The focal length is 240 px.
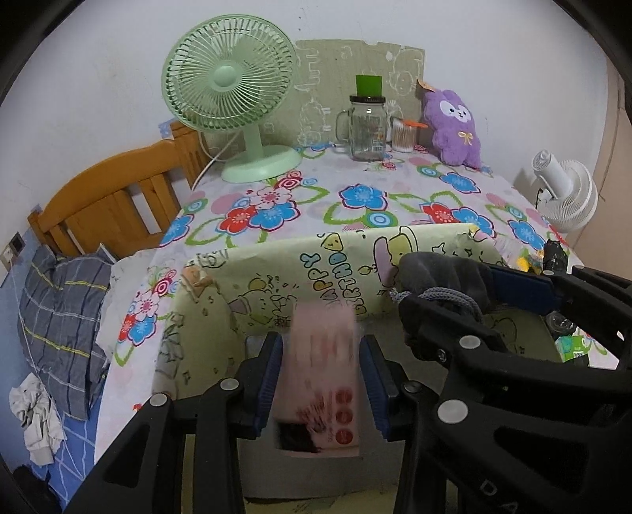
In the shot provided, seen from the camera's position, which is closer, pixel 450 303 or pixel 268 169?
pixel 450 303

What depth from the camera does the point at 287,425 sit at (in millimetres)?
95

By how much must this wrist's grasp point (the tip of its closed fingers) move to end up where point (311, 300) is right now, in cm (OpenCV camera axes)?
(-0.5, -1.9, 3.5)

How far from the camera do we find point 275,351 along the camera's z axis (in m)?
0.10

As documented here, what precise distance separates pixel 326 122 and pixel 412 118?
9.15 inches

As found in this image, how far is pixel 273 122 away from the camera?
504 millimetres

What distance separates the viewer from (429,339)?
79mm

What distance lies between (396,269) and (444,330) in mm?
82

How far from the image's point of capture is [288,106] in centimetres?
47.8

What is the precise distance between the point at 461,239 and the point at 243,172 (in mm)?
417

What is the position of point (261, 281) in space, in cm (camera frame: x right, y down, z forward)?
(-3.6, 0.3, 15.2)

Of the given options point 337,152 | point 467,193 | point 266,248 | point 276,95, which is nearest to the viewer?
point 266,248

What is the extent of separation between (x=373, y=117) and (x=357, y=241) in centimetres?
39.3

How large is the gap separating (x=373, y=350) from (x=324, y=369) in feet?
0.08

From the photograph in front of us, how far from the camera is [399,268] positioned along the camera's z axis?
0.14 m

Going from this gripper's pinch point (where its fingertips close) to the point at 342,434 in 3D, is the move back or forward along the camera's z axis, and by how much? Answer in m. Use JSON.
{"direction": "back", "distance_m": 0.039}

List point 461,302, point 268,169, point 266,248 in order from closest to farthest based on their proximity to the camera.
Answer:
point 461,302 → point 266,248 → point 268,169

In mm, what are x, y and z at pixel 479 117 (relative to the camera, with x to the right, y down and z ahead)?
(476, -469, 482)

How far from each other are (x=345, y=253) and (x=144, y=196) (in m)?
0.71

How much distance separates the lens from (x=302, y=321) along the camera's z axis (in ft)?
0.41

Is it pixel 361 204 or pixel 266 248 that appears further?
pixel 361 204

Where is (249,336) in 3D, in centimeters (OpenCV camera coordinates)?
(-5.5, 4.8, 18.5)

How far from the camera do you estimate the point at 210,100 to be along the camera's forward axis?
0.27 m

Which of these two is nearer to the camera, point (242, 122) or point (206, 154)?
point (242, 122)

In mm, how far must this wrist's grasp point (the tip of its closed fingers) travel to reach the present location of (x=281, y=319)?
54

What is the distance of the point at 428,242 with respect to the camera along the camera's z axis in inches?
5.83

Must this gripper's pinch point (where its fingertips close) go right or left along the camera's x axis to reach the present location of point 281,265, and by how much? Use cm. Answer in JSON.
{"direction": "left", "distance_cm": 2.2}
